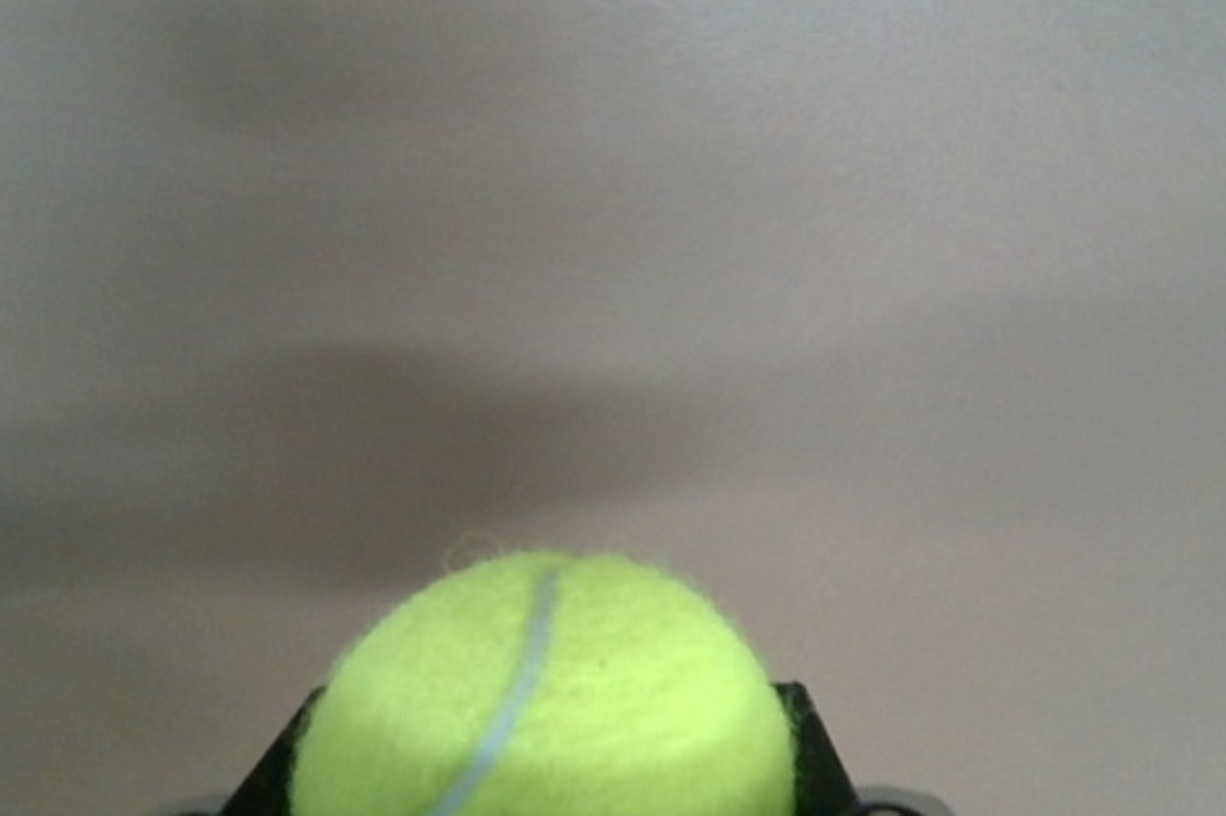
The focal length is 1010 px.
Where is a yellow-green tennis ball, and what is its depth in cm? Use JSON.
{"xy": [543, 775], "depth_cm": 10.8}
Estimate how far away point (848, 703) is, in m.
0.31
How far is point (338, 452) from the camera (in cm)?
25.9
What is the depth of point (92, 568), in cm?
26.3
